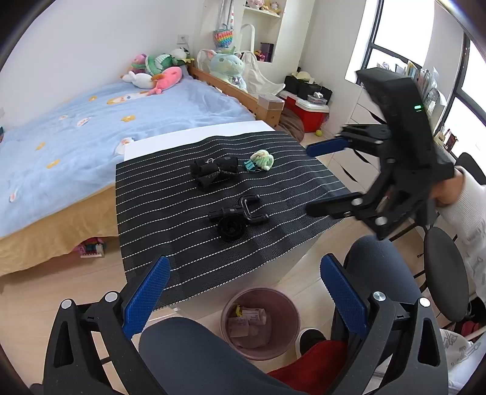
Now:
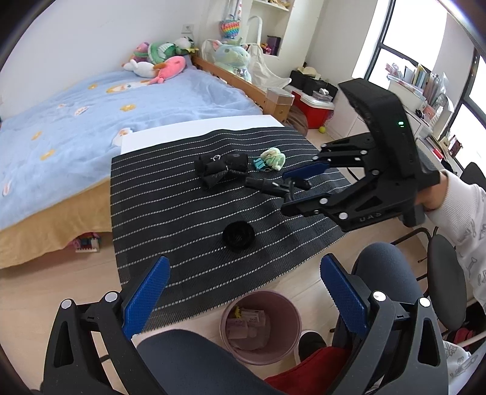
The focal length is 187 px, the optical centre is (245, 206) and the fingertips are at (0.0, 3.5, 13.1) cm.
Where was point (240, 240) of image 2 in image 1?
[233, 232]
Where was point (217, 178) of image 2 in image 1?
[210, 179]
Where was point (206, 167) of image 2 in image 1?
[200, 169]
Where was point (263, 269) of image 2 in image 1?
[252, 256]
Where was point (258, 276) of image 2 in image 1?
[247, 262]
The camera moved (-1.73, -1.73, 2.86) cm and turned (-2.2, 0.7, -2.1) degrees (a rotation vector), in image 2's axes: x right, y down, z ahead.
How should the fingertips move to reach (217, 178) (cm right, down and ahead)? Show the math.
In image 1: (210, 179)
Lens distortion: small
Without the rotation = (210, 179) rotated by (2.2, -0.7, 2.1) degrees = (209, 170)
Shift in x = 209 - 217 = -8 px, too small to triangulate
Depth by eye ≈ 25.2 cm
Right of the camera = (x - centre x) * depth / focal length = (217 - 245) * 25.2 / 187 = -3.8 cm
Down from the camera = (y - centre y) * depth / focal length = (178 - 206) * 25.2 / 187 = -3.8 cm
From the fingertips = (right, down, depth) - fingertips = (-3.8, -3.8, 25.2) - (0.0, 3.5, 13.1) = (-3.8, -7.3, 12.1) cm
Is that point where the fingertips would close? no
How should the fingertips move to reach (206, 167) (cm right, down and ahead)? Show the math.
In image 1: (200, 169)
Lens distortion: small
Without the rotation = (200, 169) rotated by (2.2, -0.7, 2.1) degrees = (199, 160)
Shift in x = 199 - 206 = -7 px, too small to triangulate
Depth by eye ≈ 24.8 cm
Right of the camera ≈ -5.3 cm
Down from the camera ≈ -5.3 cm
From the fingertips = (right, down, depth) - fingertips = (-5.3, -5.3, 24.8) - (0.0, 3.5, 13.1) = (-5.3, -8.8, 11.7) cm
Is that point where the fingertips would close? no
